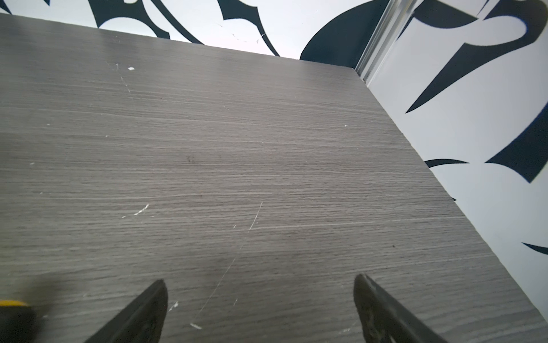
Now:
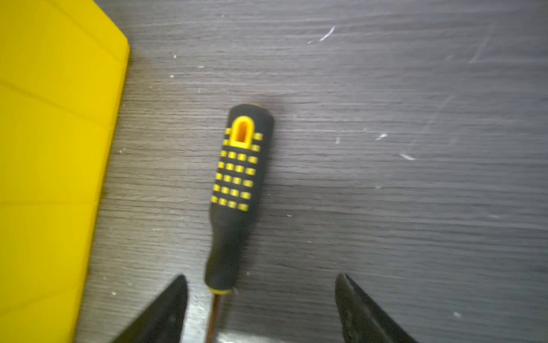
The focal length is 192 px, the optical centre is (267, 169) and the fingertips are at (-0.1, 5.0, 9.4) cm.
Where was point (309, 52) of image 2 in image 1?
[121, 225]
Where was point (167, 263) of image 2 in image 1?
out of view
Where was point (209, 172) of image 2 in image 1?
out of view
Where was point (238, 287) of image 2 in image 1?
out of view
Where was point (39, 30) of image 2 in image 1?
out of view
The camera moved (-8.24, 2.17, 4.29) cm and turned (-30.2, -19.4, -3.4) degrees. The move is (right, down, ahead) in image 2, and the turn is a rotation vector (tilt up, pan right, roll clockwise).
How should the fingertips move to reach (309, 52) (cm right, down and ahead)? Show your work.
Match in image 1: (121, 225)
Lens distortion: small
Without the rotation = (121, 225) rotated by (30.2, 19.4, 3.4) degrees = (206, 114)
Disparity in x = 206 − 309 = -103 px
Pixels from centre = 206 − 267 = -61 px
Depth = (focal length × move right − pixels from centre × move ahead) ÷ disparity = (192 × (-8.24) − (-61) × 4.29) ÷ (-103) = (-1582.08 − (-261.69)) ÷ (-103) = -1320.39 ÷ (-103) = 12.8 cm
Right of the camera ≈ 2.8 cm
Down from the camera ≈ -7.3 cm
Offset = (right, down, depth) − fingertips = (2.8, -7.3, 12.8) − (-0.1, 5.0, 9.4) = (2.9, -12.3, 3.4) cm
Between the fingers? no
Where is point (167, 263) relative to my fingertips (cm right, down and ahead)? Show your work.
Match in image 1: out of view, so can't triangulate
Estimated depth ≈ 11.9 cm
Right of the camera ≈ -6.2 cm
Down from the camera ≈ 5.4 cm
Offset = (right, down, depth) − fingertips = (-6.2, 5.4, 11.9) − (-0.1, 5.0, 9.4) = (-6.1, 0.4, 2.5) cm
Between the fingers? no
